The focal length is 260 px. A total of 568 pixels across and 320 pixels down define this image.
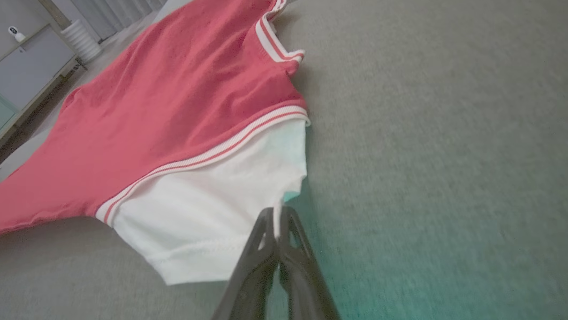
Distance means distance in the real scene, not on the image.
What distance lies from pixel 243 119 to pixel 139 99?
0.504 ft

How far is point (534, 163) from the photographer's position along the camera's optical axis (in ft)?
0.390

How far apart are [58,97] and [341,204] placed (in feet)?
10.588

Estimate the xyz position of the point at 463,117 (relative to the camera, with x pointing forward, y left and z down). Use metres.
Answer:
(0.146, -0.095, -0.023)

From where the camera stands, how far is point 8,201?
0.242 metres

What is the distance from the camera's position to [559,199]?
4.20 inches

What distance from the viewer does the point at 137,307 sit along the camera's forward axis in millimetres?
147

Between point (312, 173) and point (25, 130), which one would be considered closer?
point (312, 173)

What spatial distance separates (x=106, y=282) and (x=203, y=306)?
0.085m

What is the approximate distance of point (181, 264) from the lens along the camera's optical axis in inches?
5.23

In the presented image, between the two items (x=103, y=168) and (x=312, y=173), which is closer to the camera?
(x=312, y=173)

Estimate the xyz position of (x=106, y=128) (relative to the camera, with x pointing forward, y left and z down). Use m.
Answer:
(0.273, 0.186, -0.033)

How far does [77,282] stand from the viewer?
175 millimetres

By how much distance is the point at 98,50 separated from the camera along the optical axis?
9.980 feet

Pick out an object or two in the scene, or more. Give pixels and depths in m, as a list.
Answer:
- sleeve (209, 205): 0.144 m

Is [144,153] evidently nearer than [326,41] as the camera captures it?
Yes

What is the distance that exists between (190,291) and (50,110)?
2.952 meters

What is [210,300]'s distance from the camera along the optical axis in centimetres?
13.4
